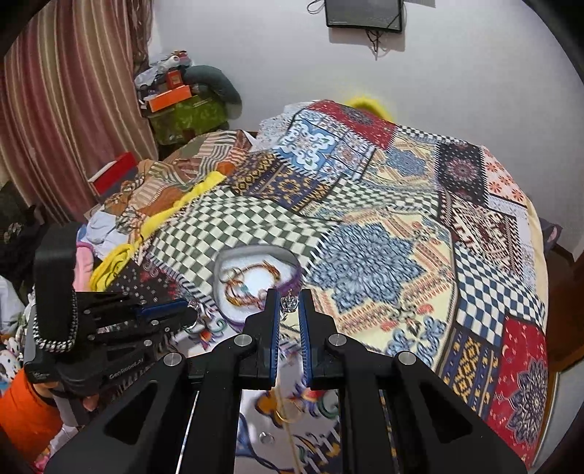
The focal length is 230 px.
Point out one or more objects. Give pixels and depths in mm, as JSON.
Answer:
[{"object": "small silver charm", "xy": [290, 303], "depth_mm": 240}]

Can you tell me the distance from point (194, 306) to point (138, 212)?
560 mm

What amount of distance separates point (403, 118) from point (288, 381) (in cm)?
136.2

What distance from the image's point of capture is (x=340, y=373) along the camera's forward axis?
0.210 feet

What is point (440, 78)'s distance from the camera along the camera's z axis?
2.367ft

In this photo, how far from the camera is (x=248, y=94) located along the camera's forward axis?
1353 mm

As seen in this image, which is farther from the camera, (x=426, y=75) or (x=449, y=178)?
(x=426, y=75)

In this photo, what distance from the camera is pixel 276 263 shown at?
0.249 m

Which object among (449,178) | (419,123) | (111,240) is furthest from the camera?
(419,123)

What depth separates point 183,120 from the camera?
121.3cm

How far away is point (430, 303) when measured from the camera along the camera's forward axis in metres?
0.177

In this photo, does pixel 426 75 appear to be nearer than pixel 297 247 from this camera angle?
No

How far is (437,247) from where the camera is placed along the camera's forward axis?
231 millimetres

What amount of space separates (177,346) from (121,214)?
0.675 meters

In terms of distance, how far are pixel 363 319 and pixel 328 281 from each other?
0.066 metres

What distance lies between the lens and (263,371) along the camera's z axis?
0.067m

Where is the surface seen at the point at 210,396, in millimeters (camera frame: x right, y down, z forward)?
(-21, 45, 51)

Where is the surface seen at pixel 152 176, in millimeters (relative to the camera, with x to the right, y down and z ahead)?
(-551, -269, 796)
